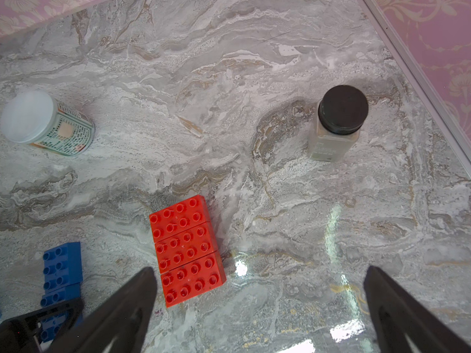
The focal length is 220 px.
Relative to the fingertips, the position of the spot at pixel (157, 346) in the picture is lower.
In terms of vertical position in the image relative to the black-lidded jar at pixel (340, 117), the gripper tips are further down.
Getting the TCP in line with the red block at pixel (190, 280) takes 7.4 centimetres to the left and 12.7 centimetres down.
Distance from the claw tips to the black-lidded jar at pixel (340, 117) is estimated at 14.9 centimetres.
